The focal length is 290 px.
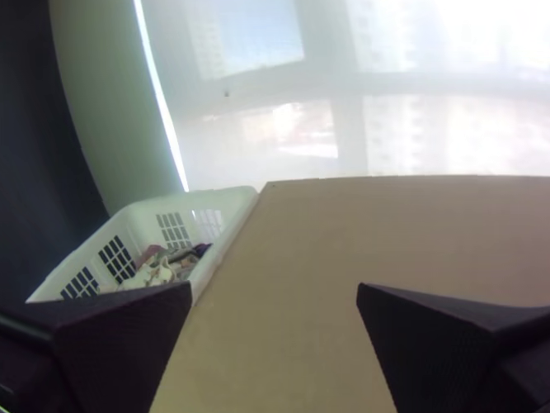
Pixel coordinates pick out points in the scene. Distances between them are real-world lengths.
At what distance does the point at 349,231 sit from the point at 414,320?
34.1cm

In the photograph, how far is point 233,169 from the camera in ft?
2.874

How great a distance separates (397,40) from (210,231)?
0.655m

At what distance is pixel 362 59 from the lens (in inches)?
24.17

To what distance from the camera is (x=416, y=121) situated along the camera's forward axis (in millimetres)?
647

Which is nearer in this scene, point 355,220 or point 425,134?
point 355,220

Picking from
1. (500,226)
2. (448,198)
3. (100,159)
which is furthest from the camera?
(100,159)

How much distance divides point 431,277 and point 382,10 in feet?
2.020

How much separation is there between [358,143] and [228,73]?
40.5 centimetres

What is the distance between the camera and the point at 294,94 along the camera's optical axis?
71.0 cm

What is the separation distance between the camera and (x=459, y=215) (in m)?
0.370

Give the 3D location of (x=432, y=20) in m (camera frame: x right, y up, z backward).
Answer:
(0.381, 0.456, -0.502)

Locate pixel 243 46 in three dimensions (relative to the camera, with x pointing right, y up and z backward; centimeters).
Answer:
(-8.3, 43.2, -68.0)

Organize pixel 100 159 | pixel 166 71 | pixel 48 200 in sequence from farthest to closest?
pixel 100 159 > pixel 48 200 > pixel 166 71

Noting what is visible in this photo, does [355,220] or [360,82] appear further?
[360,82]

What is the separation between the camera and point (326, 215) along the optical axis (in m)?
0.452

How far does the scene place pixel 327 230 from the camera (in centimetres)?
41.2

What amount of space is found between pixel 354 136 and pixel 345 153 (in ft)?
0.174

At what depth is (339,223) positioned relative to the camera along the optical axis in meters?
0.426

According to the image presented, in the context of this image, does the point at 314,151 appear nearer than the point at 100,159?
Yes

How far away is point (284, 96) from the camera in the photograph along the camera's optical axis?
2.363ft

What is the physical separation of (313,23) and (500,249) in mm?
633

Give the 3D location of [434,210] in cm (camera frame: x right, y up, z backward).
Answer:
(25.0, -0.4, -39.8)
